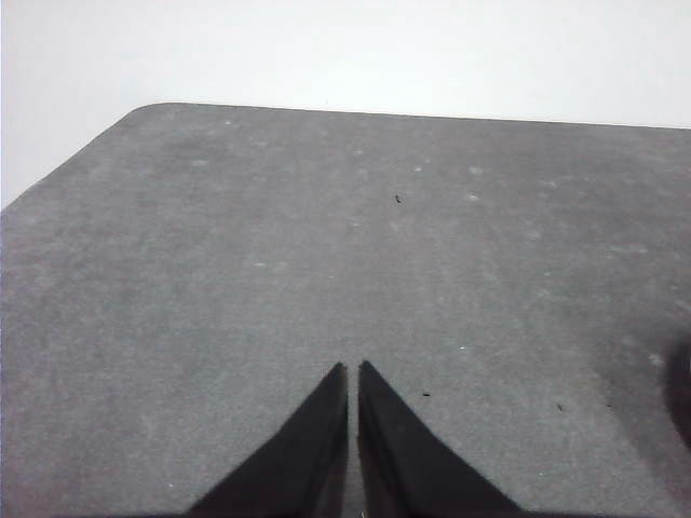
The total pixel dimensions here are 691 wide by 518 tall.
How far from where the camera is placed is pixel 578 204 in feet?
1.591

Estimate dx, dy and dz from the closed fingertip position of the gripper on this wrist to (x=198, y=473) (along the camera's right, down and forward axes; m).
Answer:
(-0.072, 0.068, 0.102)

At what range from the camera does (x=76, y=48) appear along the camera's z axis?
64.5 cm

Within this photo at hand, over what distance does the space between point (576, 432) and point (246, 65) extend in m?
0.599

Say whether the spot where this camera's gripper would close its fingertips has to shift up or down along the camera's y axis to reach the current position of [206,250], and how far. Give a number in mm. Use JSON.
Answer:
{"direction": "up", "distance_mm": 36}

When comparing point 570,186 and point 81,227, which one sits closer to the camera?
point 81,227

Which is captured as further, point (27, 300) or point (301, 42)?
point (301, 42)

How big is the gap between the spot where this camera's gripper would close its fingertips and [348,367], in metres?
0.165

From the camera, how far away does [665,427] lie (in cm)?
25.9

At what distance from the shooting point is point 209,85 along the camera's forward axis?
67.7 centimetres

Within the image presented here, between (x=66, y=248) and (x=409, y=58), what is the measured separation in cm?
49.0

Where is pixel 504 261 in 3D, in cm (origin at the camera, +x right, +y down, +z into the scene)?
(12.0, 0.2, 39.0)

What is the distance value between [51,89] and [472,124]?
58.1cm

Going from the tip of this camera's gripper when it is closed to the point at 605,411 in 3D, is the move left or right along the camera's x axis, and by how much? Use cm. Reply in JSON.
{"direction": "right", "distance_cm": 13.5}

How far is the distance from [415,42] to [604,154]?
281mm

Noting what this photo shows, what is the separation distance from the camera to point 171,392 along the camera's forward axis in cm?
26.4

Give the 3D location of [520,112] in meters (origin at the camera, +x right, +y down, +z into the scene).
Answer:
(0.241, -0.212, 0.708)

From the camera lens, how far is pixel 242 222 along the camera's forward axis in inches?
16.65

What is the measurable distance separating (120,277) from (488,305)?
25.9 cm

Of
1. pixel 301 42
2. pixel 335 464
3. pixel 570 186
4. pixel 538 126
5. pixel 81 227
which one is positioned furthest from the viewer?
pixel 538 126

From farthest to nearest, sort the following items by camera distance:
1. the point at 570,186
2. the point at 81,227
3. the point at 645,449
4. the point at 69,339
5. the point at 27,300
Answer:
the point at 570,186 → the point at 81,227 → the point at 27,300 → the point at 69,339 → the point at 645,449

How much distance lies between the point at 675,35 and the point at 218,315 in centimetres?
70.4

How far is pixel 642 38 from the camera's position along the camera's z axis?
25.82 inches

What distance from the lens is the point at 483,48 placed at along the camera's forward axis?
660 mm

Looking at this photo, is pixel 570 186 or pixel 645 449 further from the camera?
pixel 570 186

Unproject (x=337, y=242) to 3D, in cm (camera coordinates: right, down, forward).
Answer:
(-1.3, -1.4, 40.3)

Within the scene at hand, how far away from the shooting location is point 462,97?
27.36 inches
